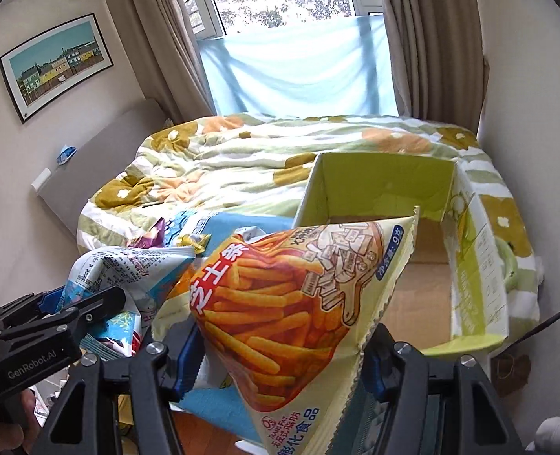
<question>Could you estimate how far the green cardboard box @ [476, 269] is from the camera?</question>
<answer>roughly 21.6 cm</answer>
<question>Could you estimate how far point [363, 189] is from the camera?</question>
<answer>roughly 38.0 cm</answer>
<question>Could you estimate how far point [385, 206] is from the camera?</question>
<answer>roughly 38.3 cm</answer>
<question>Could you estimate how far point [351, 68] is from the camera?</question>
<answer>roughly 111.8 cm</answer>
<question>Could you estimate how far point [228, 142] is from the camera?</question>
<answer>roughly 108.9 cm</answer>
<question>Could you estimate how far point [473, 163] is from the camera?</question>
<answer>roughly 66.1 cm</answer>
